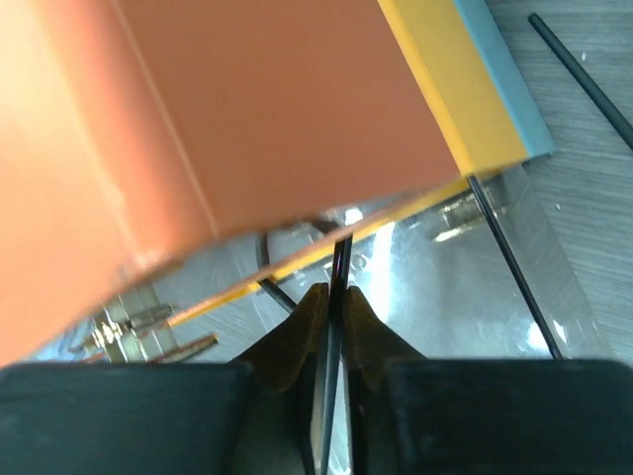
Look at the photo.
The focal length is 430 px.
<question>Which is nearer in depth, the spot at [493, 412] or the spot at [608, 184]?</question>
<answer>spot at [493, 412]</answer>
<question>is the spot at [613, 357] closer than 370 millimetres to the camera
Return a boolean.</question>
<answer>true</answer>
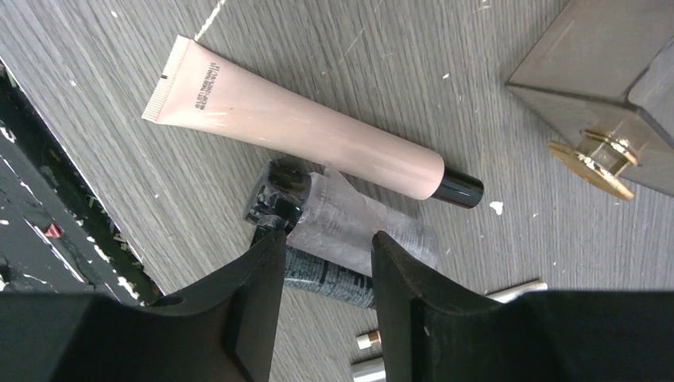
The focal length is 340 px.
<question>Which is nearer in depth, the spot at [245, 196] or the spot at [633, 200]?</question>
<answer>spot at [245, 196]</answer>
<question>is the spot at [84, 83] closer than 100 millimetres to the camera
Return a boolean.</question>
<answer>false</answer>
